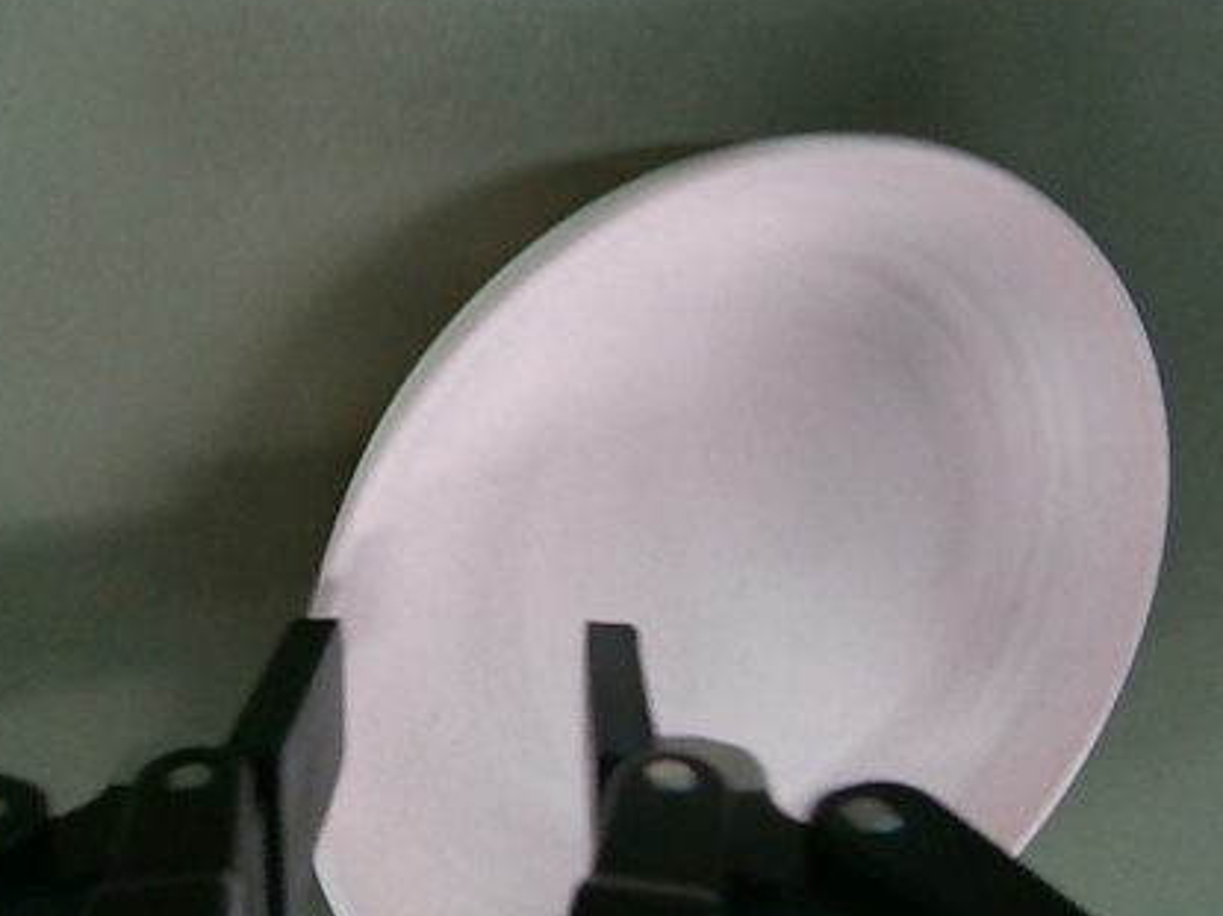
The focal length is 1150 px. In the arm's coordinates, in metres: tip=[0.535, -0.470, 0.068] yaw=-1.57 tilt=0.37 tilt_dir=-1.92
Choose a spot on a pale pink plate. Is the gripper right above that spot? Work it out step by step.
Pale pink plate: pixel (806, 413)
Spot straight below the gripper: (405, 631)
Error right in the image ≈ 0.082 m
Error up in the image ≈ 0.026 m
Image right, in the arm's axes = (cos(yaw), sin(yaw)) = (cos(-1.57), sin(-1.57)) = (0.001, -1.000)
Image up, in the arm's axes = (-sin(yaw), cos(yaw)) = (1.000, 0.001)
Move = error right * image right + error up * image up = 0.082 * (0.001, -1.000) + 0.026 * (1.000, 0.001) = (0.026, -0.082) m
Goal = tip + move = (0.535, -0.470) + (0.026, -0.082) = (0.561, -0.552) m
Length of the move = sqrt(0.026^2 + (-0.082)^2) = 0.086 m
Lined up (within 0.02 m)? 0.086 >= 0.02, so no
